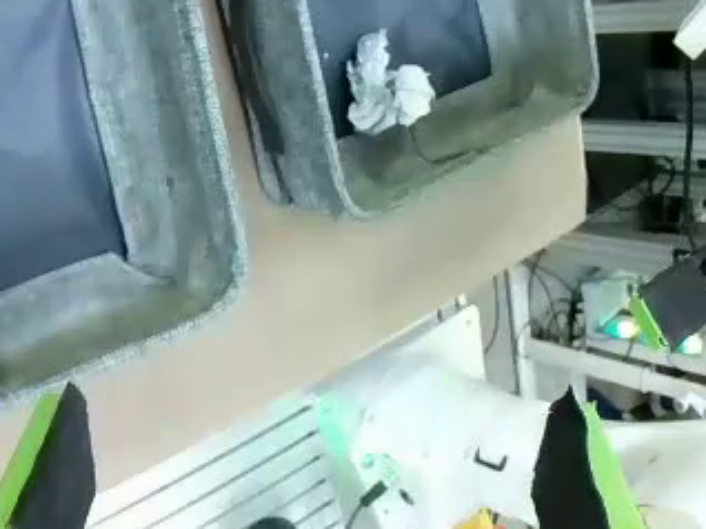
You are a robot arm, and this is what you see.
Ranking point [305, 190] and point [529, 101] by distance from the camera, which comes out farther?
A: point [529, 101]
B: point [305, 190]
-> A
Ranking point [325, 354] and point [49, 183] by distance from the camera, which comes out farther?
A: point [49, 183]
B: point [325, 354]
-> B
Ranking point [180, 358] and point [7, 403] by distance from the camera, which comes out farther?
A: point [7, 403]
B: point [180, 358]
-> B
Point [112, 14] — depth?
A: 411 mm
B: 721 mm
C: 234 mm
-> A
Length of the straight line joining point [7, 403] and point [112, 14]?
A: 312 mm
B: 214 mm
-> B
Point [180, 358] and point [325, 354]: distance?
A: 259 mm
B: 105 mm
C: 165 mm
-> B
